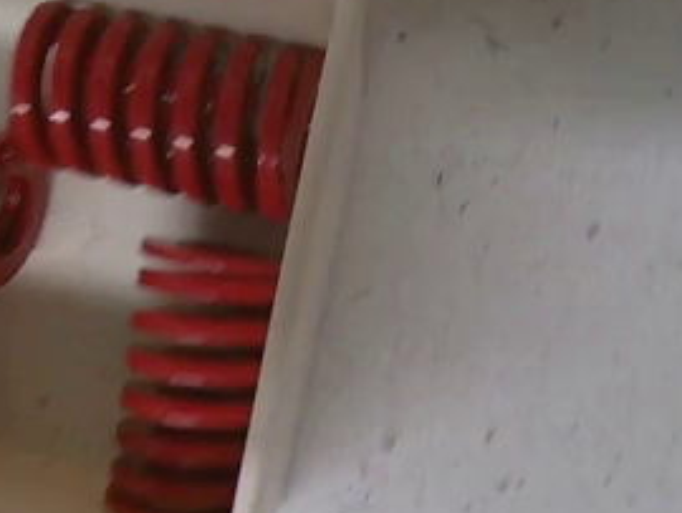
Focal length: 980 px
How far is the spot at pixel column 6, row 392 from me, looking through this camera?
A) 10.0 cm B) 20.2 cm
B
Compute the depth of the spot at pixel column 380, row 238 in camera coordinates.
A) 11.1 cm B) 6.4 cm C) 19.2 cm D) 3.7 cm
C
What depth does the camera see the spot at pixel column 390, row 375 at?
A) 11.9 cm B) 31.2 cm C) 19.3 cm D) 50.5 cm
C
